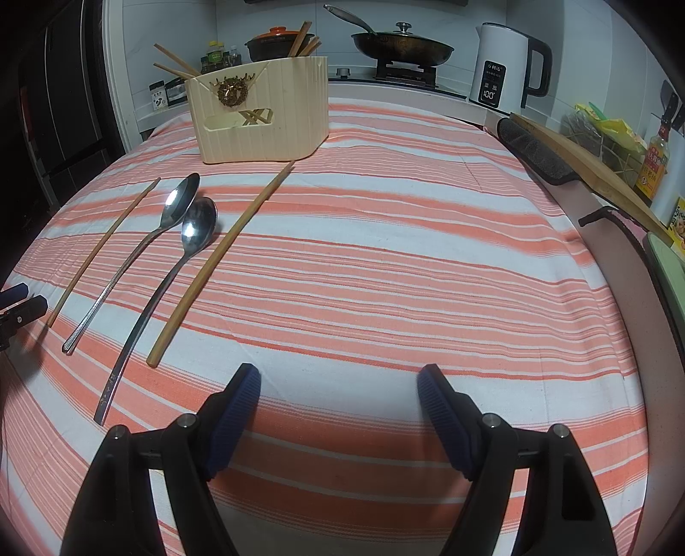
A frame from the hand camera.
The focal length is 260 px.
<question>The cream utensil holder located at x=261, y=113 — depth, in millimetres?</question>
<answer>230</answer>
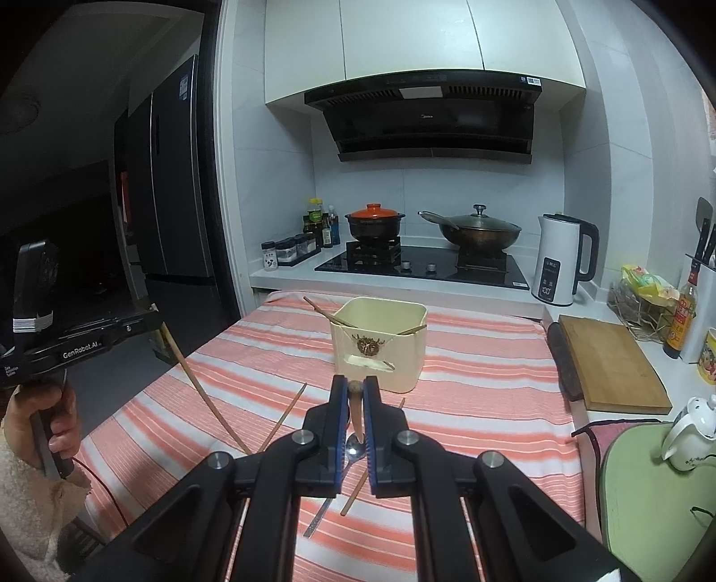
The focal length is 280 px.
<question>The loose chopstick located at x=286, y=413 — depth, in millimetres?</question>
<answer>456</answer>
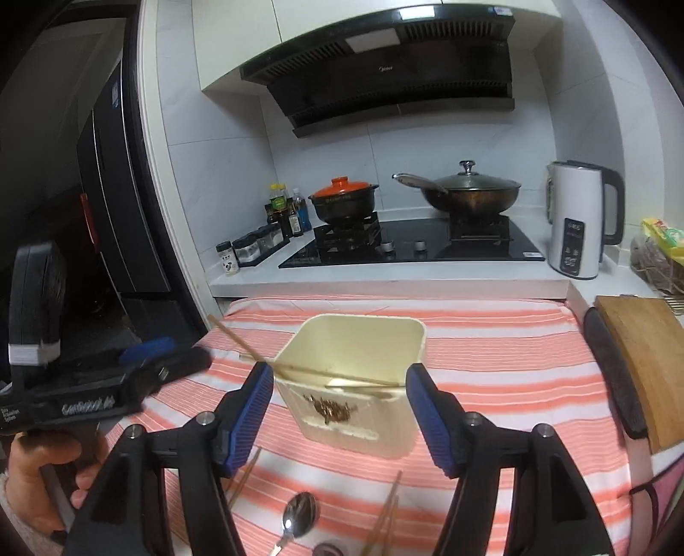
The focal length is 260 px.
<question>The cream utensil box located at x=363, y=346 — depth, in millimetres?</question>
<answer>358</answer>
